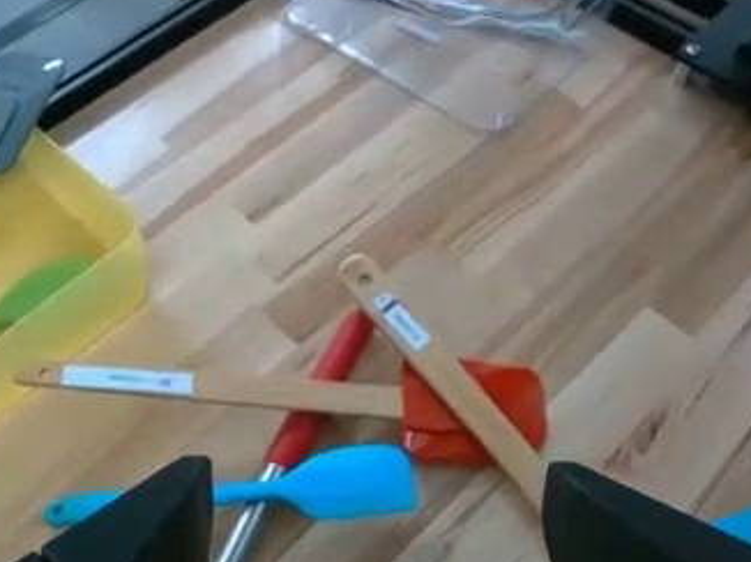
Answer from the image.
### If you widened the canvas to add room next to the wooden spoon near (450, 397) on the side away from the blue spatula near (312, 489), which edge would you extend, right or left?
right

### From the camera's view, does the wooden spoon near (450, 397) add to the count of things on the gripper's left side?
no

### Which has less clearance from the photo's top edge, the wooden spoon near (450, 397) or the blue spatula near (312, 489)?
the wooden spoon

